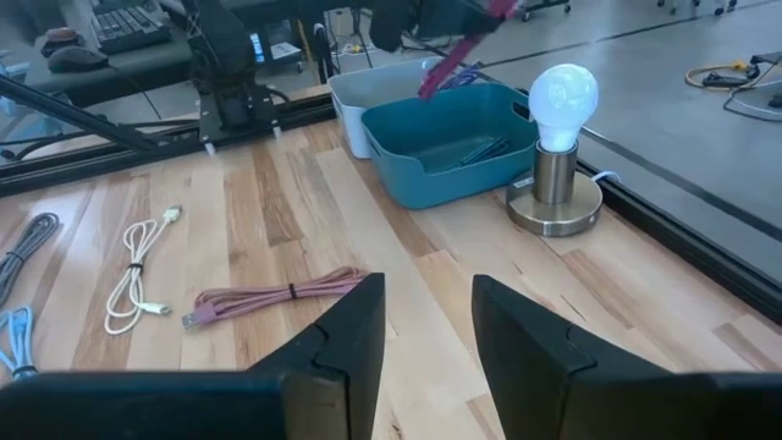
What's the distance from the claw tips to the teal bin near 480,149? Use centimeters. Roughly is fine. Don't use digits.

forty-three centimetres

